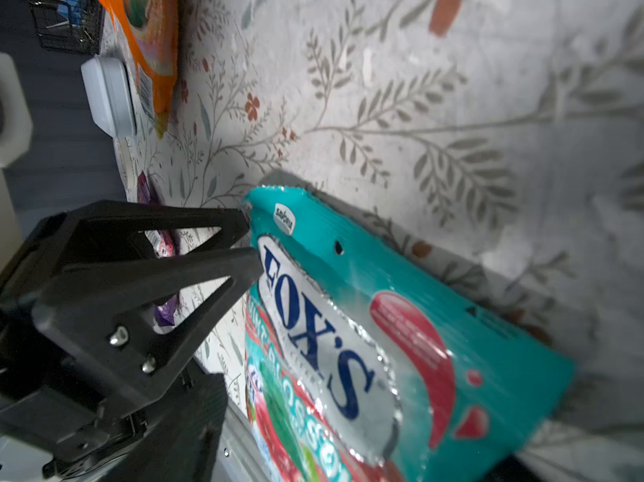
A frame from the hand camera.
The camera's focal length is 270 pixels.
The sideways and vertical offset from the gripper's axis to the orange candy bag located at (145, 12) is 11 centimetres left and 12 centimetres up.
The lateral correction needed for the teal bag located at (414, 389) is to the right.
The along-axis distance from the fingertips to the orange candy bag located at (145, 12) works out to 13 centimetres.
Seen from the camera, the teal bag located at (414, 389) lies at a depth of 8 centimetres.
